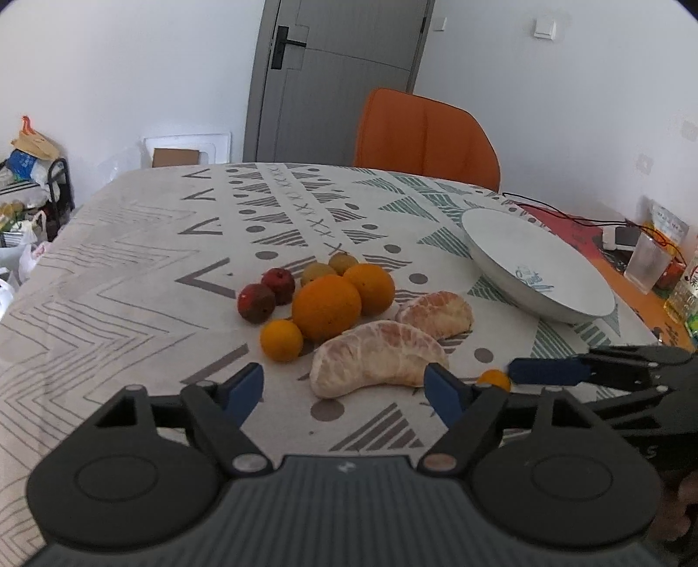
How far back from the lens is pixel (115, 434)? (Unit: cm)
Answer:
5.7 centimetres
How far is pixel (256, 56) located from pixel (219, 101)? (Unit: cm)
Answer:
28.8 centimetres
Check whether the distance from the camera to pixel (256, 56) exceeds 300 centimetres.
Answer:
no
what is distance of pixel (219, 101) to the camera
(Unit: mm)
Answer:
1301 millimetres
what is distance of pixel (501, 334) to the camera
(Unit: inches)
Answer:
9.6 inches
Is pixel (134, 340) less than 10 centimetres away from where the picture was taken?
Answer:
no
